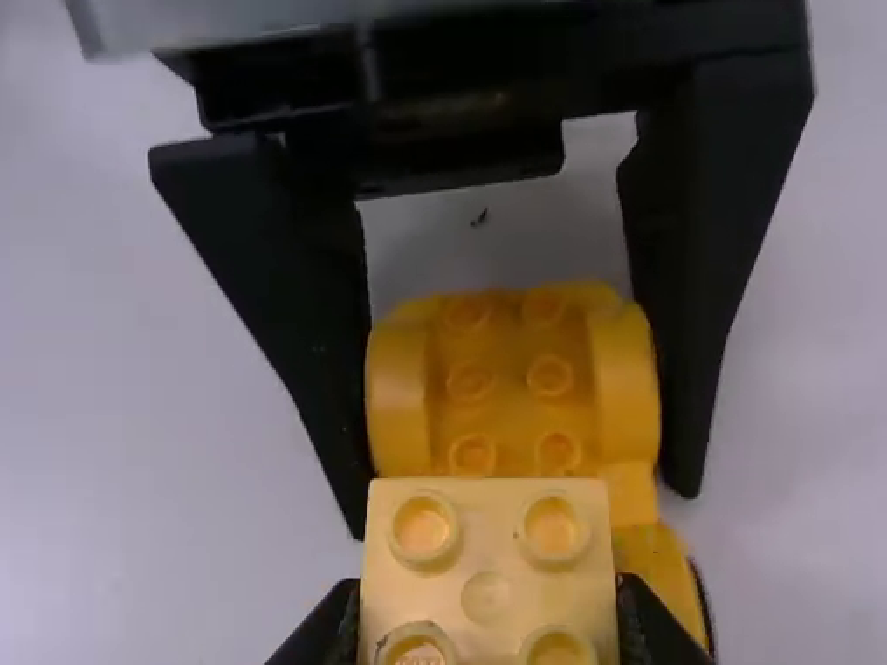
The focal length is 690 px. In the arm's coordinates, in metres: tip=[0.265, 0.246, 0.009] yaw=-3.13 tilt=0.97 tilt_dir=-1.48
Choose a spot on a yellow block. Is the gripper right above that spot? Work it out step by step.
Yellow block: pixel (488, 644)
Going straight down, the gripper lands at: (492, 616)
Gap right in the image ≈ 0.001 m
Gap up in the image ≈ -0.005 m
Image right, in the arm's axes = (cos(yaw), sin(yaw)) = (cos(-3.13), sin(-3.13)) = (-1.000, -0.012)
Image up, in the arm's axes = (-sin(yaw), cos(yaw)) = (0.012, -1.000)
Move = gap right × image right + gap up × image up = 0.001 × (-1.000, -0.012) + (-0.005) × (0.012, -1.000) = (-0.001, 0.005) m
Target = tip + move = (0.265, 0.246) + (-0.001, 0.005) = (0.264, 0.251) m
Distance to move = √((-0.001)² + 0.005²) = 0.005 m
Lined up (within 0.02 m)? 0.005 < 0.02, so yes
